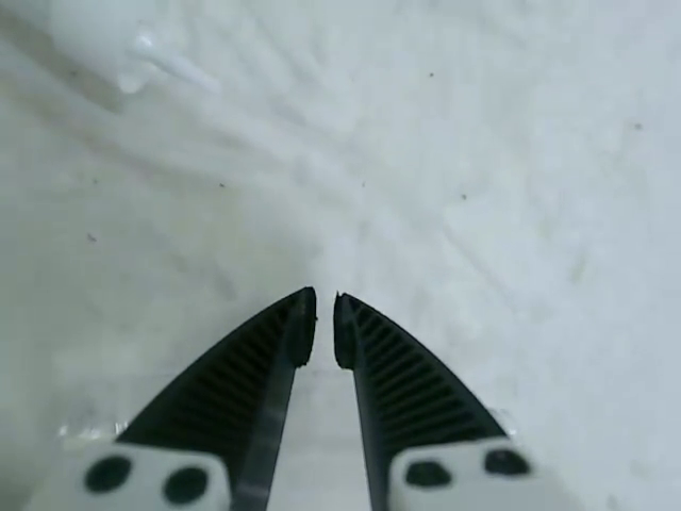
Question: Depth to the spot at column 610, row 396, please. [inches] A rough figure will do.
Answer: About 7 in

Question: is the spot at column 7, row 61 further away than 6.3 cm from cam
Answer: Yes

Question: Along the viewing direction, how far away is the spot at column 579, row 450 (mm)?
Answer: About 185 mm

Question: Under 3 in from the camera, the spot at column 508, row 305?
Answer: No

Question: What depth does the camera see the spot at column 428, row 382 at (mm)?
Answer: About 101 mm

